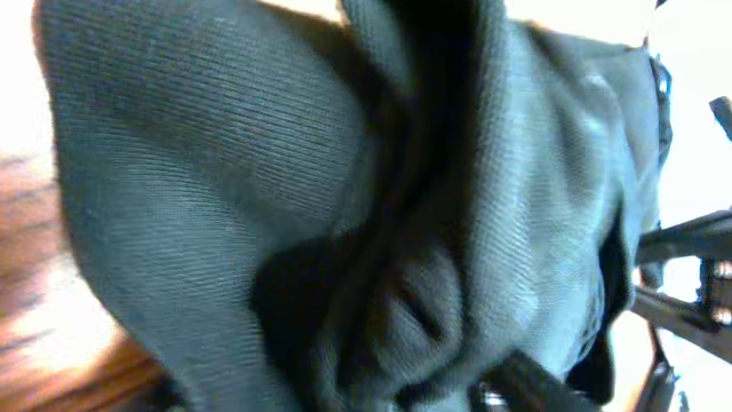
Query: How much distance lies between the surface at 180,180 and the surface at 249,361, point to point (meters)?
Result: approximately 0.043 m
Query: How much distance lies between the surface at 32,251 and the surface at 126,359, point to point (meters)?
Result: approximately 0.029 m
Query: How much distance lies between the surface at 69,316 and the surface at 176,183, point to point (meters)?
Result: approximately 0.033 m
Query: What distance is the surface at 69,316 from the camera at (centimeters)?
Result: approximately 7.2 cm
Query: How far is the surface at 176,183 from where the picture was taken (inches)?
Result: approximately 3.1 in
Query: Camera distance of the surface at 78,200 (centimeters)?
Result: approximately 7.2 cm
